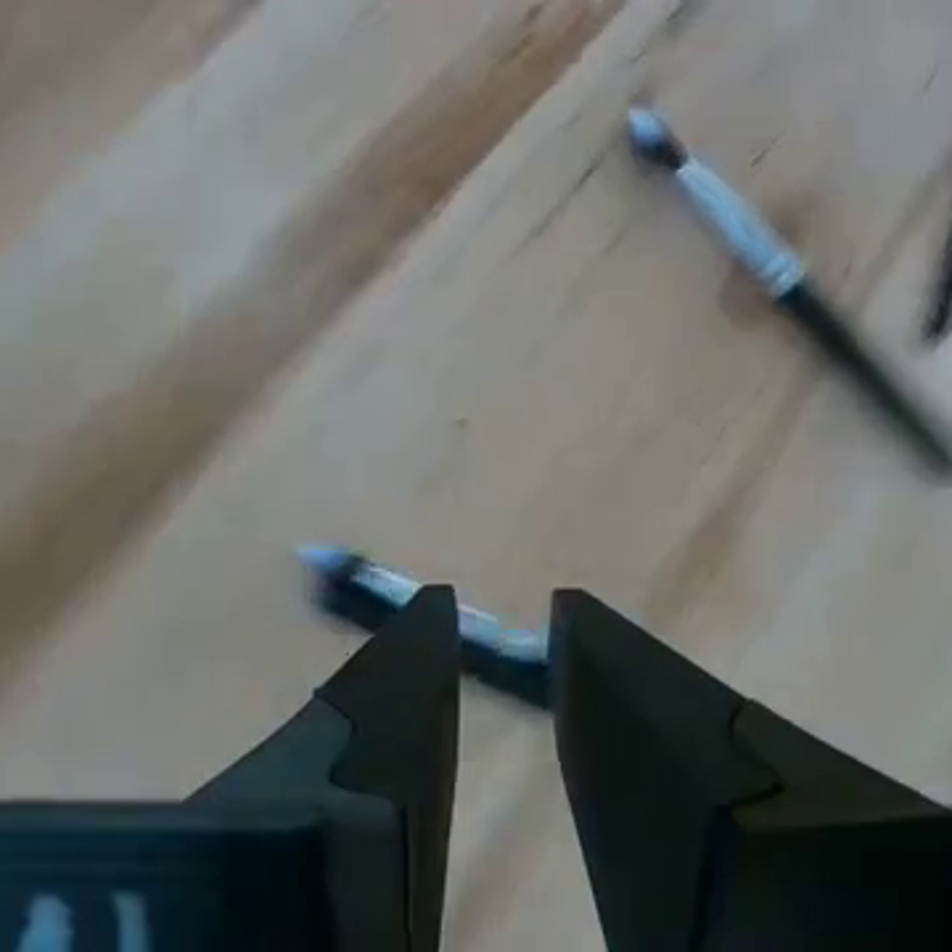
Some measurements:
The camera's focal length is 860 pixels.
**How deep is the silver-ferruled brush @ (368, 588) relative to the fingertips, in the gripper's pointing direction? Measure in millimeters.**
~38 mm

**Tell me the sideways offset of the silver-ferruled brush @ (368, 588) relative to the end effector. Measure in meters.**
0.023 m to the left

